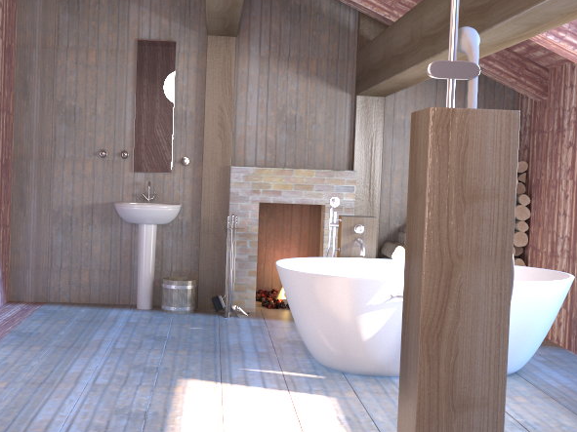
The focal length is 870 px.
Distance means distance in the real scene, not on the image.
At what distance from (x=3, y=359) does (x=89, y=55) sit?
10.6 feet

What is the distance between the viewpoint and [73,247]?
7.78 meters

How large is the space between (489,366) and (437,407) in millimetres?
189

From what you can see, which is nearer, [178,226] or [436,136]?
[436,136]

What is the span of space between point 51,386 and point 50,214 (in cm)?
314

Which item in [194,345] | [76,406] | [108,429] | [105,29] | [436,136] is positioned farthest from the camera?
[105,29]

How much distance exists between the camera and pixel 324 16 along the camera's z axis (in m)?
7.86

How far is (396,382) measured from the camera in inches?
212

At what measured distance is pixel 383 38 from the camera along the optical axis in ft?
21.9

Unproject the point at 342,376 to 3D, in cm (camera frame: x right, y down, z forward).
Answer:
(33, 101, 547)

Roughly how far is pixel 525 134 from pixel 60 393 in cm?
488

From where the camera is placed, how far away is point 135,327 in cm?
678

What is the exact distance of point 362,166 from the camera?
788 cm

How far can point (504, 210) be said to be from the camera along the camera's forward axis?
98.3 inches

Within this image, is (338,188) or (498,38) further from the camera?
(338,188)

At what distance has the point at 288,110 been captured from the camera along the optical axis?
788 cm

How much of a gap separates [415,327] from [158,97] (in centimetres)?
559

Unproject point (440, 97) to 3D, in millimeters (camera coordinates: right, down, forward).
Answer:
(1393, -1094, 8001)

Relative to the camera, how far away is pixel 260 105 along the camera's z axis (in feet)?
25.8

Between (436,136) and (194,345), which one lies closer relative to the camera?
(436,136)

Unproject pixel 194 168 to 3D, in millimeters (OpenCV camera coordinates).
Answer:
(-854, -436, 7837)

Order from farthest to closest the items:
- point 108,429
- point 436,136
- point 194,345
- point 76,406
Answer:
point 194,345 → point 76,406 → point 108,429 → point 436,136

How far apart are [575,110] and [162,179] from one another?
3.54 m
